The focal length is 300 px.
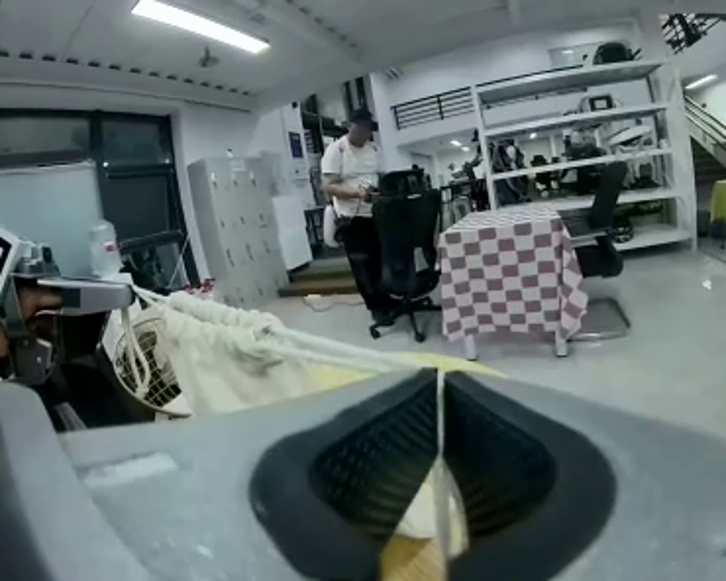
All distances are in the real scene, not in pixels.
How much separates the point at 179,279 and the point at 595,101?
5.008 m

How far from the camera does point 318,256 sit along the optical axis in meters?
4.943

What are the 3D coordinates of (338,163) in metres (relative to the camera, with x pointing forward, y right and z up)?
(2.147, -0.215, 0.945)

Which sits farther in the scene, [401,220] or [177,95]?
[177,95]

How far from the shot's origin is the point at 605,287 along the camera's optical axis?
182.1 cm

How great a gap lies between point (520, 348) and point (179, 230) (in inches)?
157.58

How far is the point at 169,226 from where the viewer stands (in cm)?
356.3

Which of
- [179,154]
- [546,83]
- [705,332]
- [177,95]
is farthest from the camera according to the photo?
[179,154]

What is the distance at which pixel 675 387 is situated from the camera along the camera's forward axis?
2.847 feet

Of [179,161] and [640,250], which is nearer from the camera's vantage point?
[640,250]

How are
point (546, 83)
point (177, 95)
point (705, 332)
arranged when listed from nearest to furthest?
point (705, 332), point (546, 83), point (177, 95)

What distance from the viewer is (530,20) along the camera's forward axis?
1958 millimetres

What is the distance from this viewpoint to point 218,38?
183.0 centimetres

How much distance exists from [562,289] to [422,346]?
0.990 m

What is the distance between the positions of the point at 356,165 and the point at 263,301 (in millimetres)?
2467

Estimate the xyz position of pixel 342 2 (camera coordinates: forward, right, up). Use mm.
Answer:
(2006, -357, 2597)

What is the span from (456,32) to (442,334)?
10.469 feet

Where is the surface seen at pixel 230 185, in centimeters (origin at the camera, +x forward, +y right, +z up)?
(343.4, -164.2, 118.9)

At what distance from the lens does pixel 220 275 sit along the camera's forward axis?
3.627 meters

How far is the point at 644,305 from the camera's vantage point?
1.434m

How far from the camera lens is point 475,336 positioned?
1871mm

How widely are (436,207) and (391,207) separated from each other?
353mm
